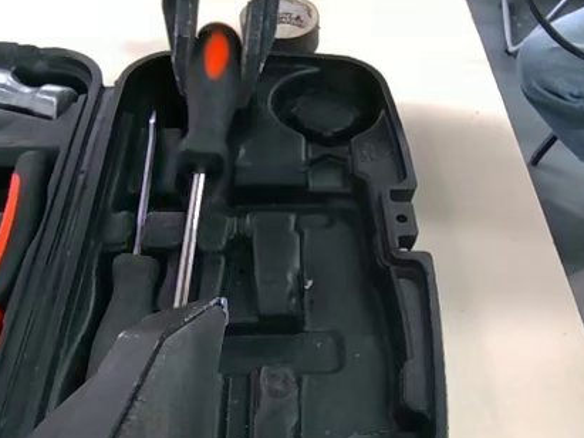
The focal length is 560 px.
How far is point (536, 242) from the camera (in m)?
0.30
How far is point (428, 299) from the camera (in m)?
0.22
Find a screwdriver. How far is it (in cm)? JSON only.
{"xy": [215, 70], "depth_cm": 25.9}
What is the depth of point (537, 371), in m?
0.26
